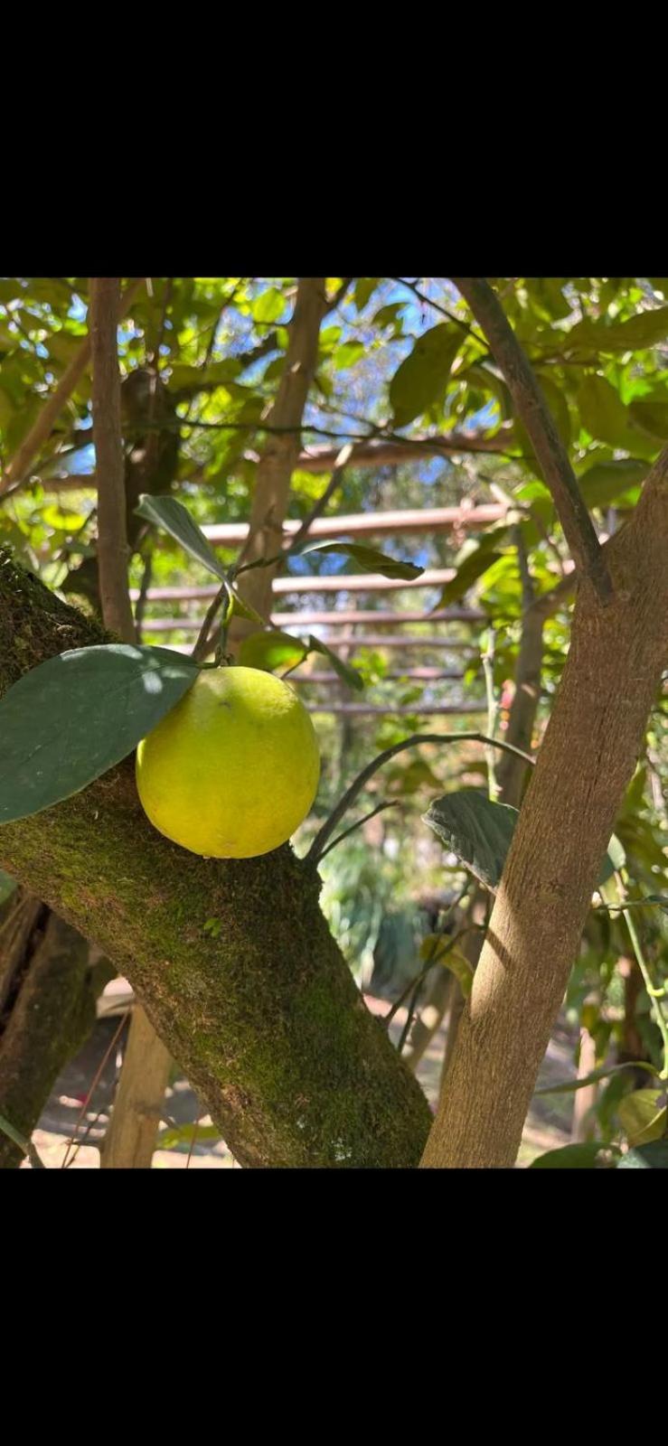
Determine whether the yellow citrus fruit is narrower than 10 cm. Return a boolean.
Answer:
true
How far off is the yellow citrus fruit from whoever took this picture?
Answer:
64.8 cm
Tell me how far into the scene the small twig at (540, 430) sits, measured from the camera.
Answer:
68.8 cm
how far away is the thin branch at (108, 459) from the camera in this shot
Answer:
97.5 cm
